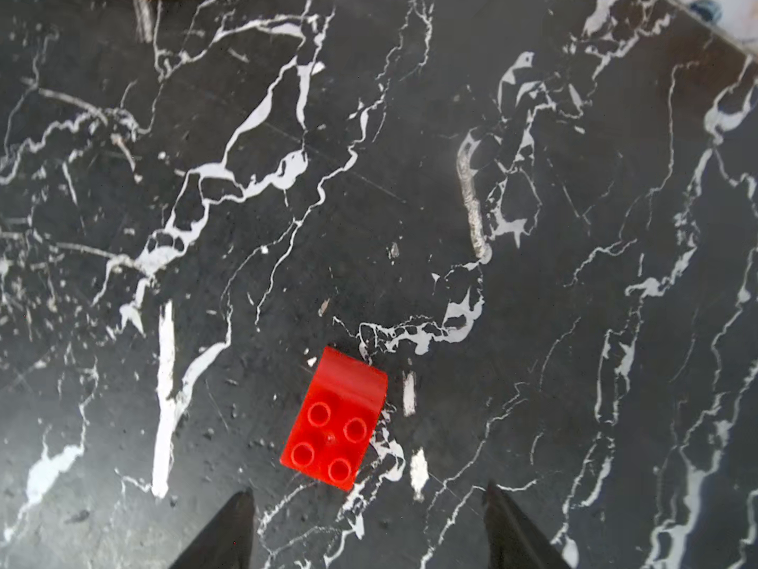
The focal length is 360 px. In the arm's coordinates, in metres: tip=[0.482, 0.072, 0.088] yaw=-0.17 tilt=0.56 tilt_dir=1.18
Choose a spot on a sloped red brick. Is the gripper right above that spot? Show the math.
Sloped red brick: pixel (334, 427)
Where the gripper would land: (355, 450)
Error right in the picture ≈ -0.009 m
Error up in the picture ≈ 0.010 m
Picture right, in the arm's axes = (cos(yaw), sin(yaw)) = (cos(-0.17), sin(-0.17)) = (0.986, -0.169)
Picture up, in the arm's axes = (-sin(yaw), cos(yaw)) = (0.169, 0.986)
Move = error right · picture right + error up · picture up = -0.009 · (0.986, -0.169) + 0.010 · (0.169, 0.986) = (-0.007, 0.011) m
Goal = tip + move = (0.482, 0.072) + (-0.007, 0.011) = (0.475, 0.083) m
Distance to move = √((-0.007)² + 0.011²) = 0.013 m
Lined up (within 0.02 m)? 0.013 < 0.02, so yes
